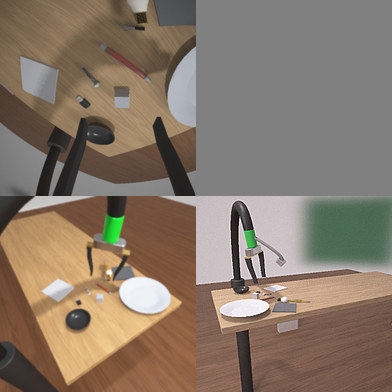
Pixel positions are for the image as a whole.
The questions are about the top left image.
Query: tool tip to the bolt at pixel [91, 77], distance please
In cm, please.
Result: It measures 10.9 centimeters.
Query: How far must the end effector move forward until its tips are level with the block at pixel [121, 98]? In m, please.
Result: About 0.070 meters, forward only.
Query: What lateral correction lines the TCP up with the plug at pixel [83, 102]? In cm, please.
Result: Roughly 7.0 centimeters left for the plug at pixel [83, 102].
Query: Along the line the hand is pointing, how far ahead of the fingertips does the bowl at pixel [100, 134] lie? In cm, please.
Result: About 8.5 centimeters.
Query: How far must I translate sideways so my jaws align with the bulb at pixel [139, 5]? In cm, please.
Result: 2.2 centimeters right, approximately.
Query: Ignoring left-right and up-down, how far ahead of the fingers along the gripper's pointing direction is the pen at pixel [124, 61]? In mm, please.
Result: Approximately 91 millimeters.
